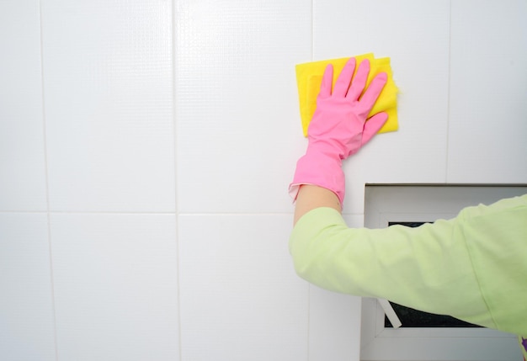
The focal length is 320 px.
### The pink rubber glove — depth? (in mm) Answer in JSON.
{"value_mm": 583}

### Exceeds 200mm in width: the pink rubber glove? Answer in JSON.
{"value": false}

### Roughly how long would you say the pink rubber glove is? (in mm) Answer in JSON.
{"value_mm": 286}

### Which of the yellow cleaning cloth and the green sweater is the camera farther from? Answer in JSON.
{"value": "yellow cleaning cloth"}

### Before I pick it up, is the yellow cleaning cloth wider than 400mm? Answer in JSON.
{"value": false}

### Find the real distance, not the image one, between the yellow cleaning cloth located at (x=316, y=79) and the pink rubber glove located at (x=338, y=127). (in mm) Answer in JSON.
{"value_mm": 105}

